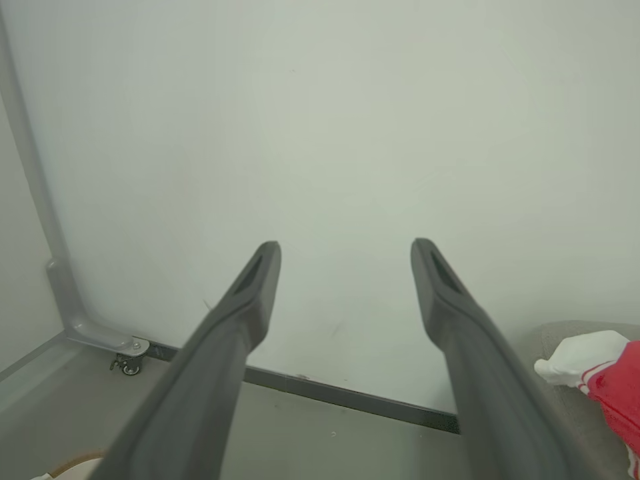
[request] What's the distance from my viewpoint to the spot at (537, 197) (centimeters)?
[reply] Around 40.5 cm
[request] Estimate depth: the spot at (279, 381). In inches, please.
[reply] Around 26.7 in
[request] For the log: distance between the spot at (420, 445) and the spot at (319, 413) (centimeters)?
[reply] Around 19.2 cm
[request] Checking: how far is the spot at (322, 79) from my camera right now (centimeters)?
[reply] Around 42.3 cm
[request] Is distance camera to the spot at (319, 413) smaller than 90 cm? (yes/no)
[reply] Yes
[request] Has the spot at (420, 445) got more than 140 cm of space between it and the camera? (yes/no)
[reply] No
